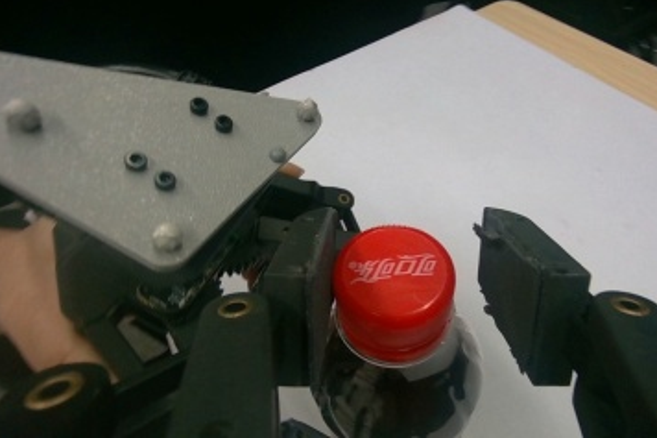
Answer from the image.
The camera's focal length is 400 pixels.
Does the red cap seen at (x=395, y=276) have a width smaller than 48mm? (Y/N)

Y

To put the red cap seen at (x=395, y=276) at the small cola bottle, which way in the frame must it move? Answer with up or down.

Down

